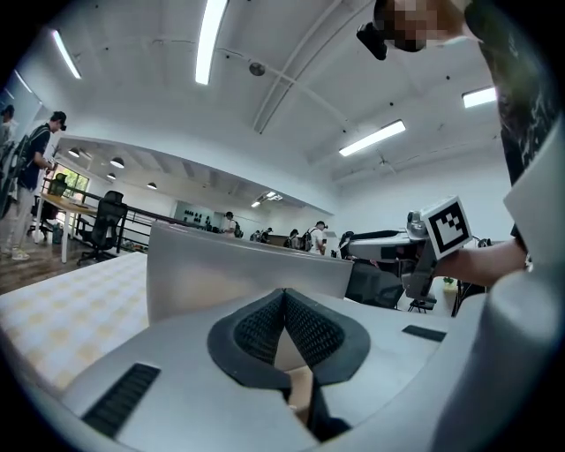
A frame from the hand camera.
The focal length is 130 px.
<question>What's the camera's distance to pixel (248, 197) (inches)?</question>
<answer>238.3</answer>
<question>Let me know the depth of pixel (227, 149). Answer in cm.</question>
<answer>285.0</answer>
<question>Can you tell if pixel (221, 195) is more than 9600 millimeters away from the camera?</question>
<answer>nope</answer>
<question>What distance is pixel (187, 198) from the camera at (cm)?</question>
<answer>490.3</answer>
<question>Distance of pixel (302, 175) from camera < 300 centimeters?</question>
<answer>nope</answer>
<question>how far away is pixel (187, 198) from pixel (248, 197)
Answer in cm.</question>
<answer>269.9</answer>
